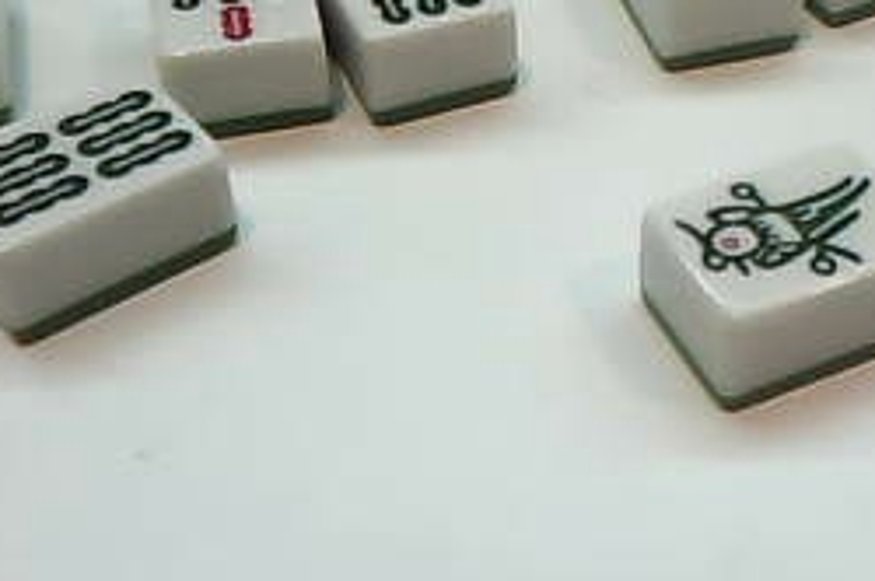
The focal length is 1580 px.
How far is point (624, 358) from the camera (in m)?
0.276
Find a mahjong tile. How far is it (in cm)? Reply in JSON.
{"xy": [68, 215], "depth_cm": 27.0}
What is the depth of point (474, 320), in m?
0.282
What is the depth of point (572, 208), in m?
0.307
